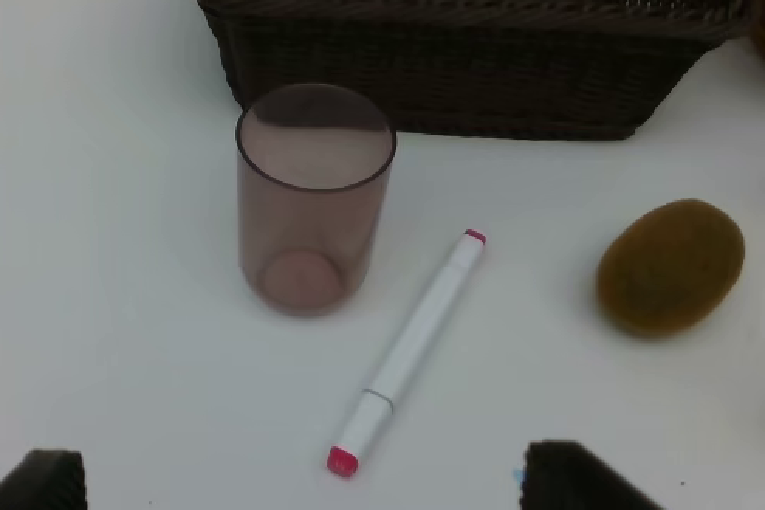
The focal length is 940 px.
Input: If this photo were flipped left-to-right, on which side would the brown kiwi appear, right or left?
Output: Left.
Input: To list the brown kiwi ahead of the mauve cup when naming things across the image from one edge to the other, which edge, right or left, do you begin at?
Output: Right.
